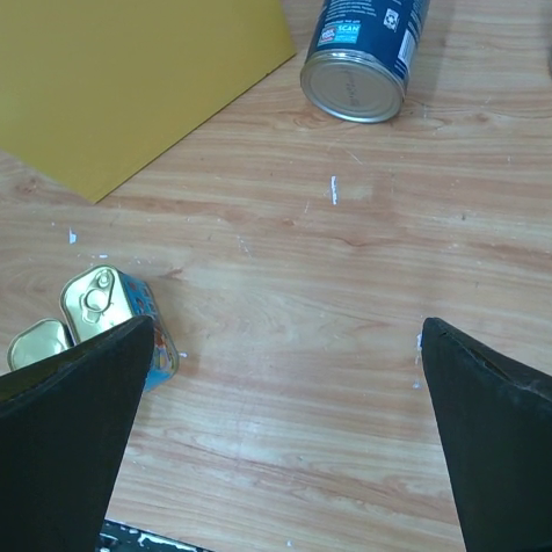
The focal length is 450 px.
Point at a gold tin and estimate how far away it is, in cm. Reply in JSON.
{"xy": [44, 340], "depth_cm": 35.0}
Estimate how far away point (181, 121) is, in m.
0.406
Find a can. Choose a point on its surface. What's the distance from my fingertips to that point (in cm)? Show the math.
Where the fingertips would meet: pixel (285, 330), depth ~ 14.9 cm
Can: pixel (356, 70), depth ~ 32.6 cm
Ahead = object depth - fingertip depth = 32.6 - 14.9 = 17.7 cm
Right of the fingertips ~ 4.4 cm
Down from the fingertips ~ -16.5 cm
Straight-line distance = sqrt(ahead**2 + right**2 + down**2) = sqrt(17.7**2 + 4.4**2 + (-16.5)**2) = 24.6 cm
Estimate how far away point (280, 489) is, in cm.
33.4
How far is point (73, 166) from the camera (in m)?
0.376
